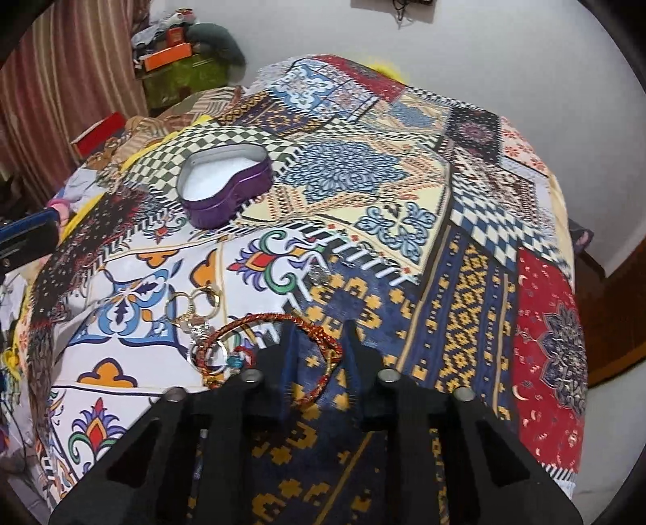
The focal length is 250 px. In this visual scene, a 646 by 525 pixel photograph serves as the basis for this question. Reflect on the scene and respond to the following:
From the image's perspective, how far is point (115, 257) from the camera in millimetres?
181

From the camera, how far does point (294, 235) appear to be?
0.159m

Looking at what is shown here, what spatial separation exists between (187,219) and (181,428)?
0.216 m

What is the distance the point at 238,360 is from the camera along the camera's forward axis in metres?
0.112

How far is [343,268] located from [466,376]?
0.326 ft

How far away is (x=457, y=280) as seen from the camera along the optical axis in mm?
159

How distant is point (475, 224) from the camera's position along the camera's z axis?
183mm

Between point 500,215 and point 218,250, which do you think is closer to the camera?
point 218,250

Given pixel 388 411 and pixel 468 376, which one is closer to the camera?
pixel 388 411

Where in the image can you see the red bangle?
(282, 343)

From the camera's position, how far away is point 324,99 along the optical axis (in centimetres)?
43.1

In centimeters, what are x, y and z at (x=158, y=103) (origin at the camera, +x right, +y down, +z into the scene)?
(-103.8, -108.9, 115.0)

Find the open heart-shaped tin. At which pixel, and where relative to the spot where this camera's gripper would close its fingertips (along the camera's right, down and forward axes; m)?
(226, 186), offset (-0.078, -0.107, 0.072)

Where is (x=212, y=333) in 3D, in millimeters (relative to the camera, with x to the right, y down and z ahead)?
(-54, 35, 121)

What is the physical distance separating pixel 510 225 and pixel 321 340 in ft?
0.787

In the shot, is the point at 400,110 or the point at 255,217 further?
the point at 400,110

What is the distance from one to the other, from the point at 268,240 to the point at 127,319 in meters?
0.106

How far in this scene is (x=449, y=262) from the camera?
0.165 m

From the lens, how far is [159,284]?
5.43 inches
